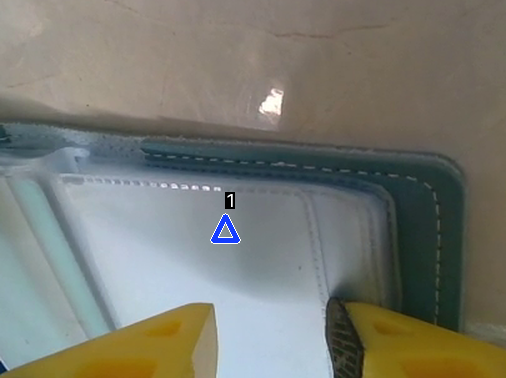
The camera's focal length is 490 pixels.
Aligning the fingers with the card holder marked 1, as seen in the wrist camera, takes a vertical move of 0.018m up.
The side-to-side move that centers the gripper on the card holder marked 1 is 0.009m to the left.
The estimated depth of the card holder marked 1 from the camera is 0.090m.
